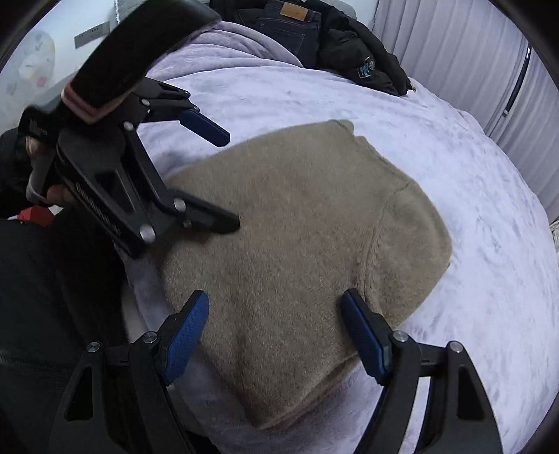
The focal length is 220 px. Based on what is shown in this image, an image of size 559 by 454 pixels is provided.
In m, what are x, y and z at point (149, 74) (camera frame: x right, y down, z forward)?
(-0.338, -0.439, 0.376)

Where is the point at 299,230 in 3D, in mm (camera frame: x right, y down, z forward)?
(16, -4, 134)

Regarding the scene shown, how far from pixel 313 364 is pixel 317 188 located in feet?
0.394

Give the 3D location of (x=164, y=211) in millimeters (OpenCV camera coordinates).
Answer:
(-57, -13, 100)

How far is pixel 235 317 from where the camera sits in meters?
0.104

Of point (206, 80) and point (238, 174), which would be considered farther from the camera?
point (206, 80)

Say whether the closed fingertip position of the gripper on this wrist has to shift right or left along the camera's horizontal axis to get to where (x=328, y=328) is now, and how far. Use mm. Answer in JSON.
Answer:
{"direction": "right", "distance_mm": 26}

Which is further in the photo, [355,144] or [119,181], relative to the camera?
[355,144]

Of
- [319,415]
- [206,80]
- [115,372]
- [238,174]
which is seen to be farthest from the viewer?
[206,80]

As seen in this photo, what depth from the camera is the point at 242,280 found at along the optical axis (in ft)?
0.377

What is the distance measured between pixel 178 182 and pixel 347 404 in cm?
20.4

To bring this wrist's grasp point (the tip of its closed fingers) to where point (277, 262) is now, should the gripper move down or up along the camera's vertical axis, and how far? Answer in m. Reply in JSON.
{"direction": "up", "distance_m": 0.022}

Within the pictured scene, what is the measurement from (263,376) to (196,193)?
0.129 meters

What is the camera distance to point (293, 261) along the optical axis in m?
0.121

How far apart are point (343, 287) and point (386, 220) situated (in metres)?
0.066

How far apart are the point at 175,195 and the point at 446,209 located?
1.094ft

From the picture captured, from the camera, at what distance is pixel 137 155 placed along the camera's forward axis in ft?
0.306

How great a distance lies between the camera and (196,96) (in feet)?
1.028

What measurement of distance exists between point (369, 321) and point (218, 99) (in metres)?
0.383

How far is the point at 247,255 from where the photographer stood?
0.123 m

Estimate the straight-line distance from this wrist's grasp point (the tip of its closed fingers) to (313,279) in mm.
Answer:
28

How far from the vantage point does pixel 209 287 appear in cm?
11.3

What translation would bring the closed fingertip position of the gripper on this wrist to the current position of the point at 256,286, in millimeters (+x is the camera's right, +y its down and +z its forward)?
(-11, -10, -17)

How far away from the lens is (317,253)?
12.5cm

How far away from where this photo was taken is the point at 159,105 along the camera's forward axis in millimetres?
128

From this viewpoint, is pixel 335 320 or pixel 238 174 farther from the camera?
pixel 238 174

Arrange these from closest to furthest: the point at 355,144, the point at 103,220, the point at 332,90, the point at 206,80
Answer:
the point at 103,220 → the point at 355,144 → the point at 206,80 → the point at 332,90
